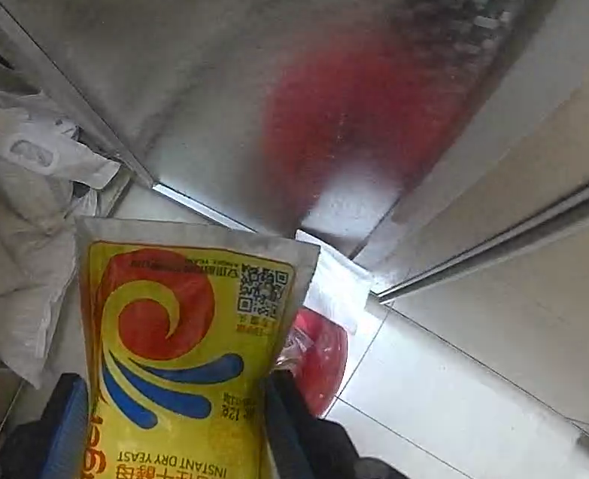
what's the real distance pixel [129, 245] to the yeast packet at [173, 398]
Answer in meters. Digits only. 0.041
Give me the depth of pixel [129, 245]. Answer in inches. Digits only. 4.5
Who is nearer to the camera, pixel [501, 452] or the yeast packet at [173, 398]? yeast packet at [173, 398]
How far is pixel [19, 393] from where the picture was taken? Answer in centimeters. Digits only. 59.0
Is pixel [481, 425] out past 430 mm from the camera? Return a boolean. true
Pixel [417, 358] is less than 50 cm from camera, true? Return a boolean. false
